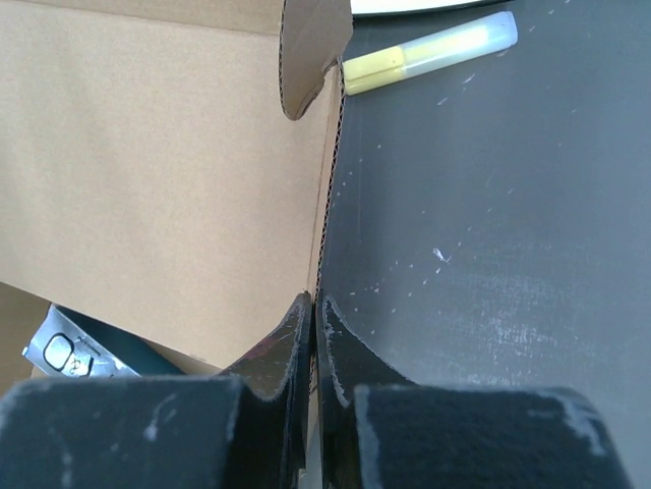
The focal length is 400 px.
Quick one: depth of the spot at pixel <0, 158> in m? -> 0.235 meters.
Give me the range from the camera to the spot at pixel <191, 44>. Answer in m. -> 0.176 meters.
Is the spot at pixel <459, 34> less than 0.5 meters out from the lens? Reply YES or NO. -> YES.
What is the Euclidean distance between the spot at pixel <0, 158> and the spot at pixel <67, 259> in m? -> 0.070 meters.
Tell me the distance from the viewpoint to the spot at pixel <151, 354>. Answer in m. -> 0.298 meters.
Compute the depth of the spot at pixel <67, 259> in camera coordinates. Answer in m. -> 0.246 meters.
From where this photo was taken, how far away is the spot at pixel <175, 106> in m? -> 0.186 meters.
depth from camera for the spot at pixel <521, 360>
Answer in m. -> 0.254 meters.
